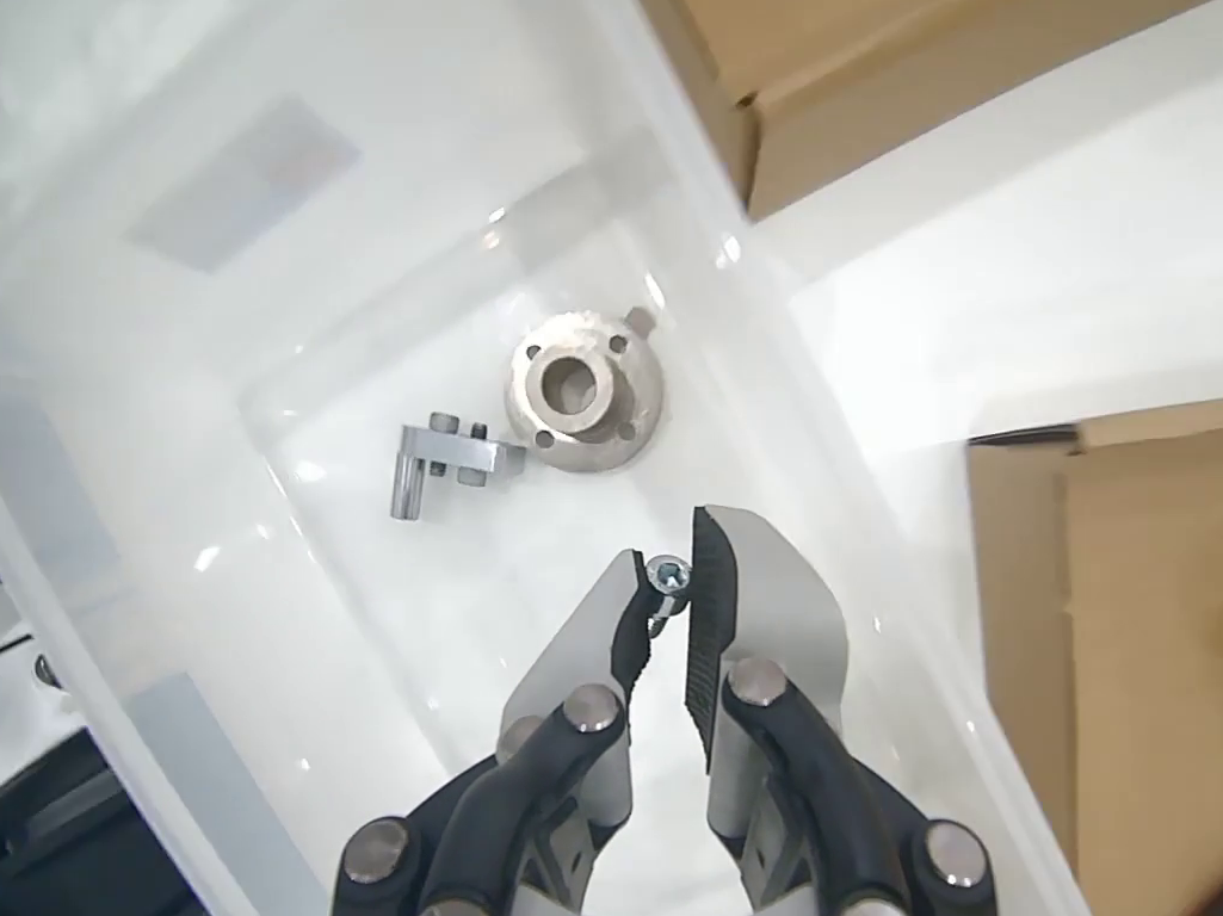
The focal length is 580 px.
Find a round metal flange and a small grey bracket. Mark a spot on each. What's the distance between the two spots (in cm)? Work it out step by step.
Round metal flange: at (584, 387), depth ≈ 20.2 cm
Small grey bracket: at (477, 457), depth ≈ 20.0 cm
Offset across the image ≈ 4.4 cm
Depth offset = 20.2 − 20.0 = 0.2 cm
Distance = √(offset across the image² + depth offset²) = √(4.4² + 0.2²) = 4.4 cm
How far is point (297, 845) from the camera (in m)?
0.249
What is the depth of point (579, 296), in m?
0.209
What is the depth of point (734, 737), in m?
0.086
